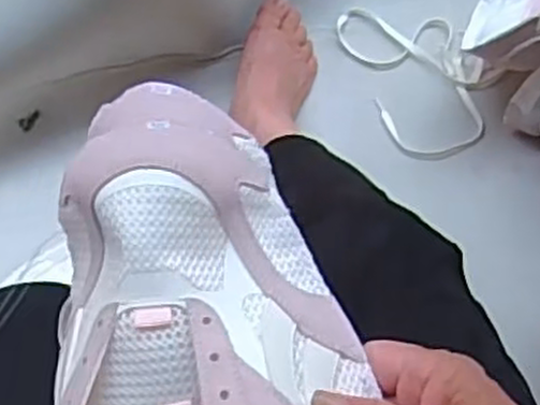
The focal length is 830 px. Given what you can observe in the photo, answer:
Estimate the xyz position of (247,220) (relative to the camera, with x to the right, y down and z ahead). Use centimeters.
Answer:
(-1.0, 0.8, 37.2)

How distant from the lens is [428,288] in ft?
1.48

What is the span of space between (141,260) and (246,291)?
0.05 m

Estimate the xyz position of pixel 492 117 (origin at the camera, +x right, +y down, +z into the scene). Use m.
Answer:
(0.233, -0.088, 0.861)

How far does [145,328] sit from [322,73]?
59.5cm

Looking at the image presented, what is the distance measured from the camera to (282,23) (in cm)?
88.1

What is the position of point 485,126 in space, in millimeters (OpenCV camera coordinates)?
(225, -79, 858)

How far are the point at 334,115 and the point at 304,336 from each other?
21.40 inches

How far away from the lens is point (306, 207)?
20.14 inches

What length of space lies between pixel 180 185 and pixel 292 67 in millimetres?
531

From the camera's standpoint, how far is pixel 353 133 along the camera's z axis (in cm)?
86.7

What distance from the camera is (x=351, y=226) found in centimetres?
47.8

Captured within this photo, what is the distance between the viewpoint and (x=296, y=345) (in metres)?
0.35

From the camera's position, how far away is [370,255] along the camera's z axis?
0.46 m

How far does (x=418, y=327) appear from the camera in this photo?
1.424 feet

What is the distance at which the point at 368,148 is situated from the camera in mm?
861

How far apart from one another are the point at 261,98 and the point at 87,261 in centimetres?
43.9

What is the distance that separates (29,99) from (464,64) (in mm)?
453
